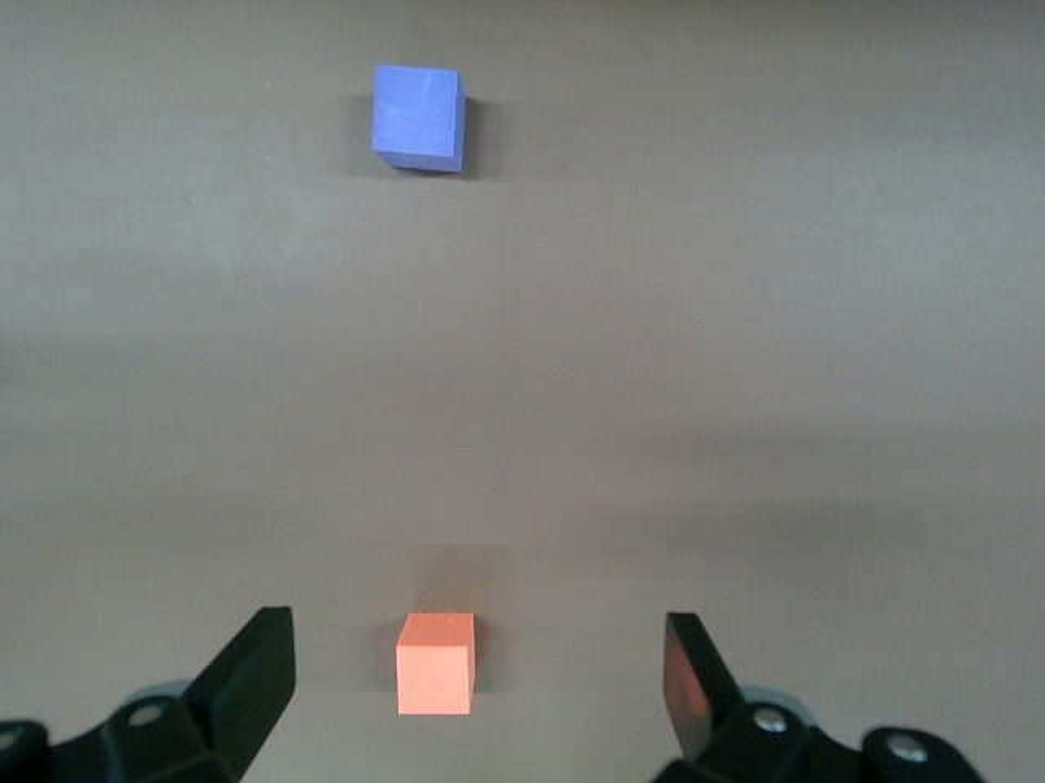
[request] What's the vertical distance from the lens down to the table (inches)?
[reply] 21.4 inches
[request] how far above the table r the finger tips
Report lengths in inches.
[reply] 15.4 inches
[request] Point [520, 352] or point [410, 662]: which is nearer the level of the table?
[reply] point [520, 352]
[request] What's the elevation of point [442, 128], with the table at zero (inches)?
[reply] 2.2 inches
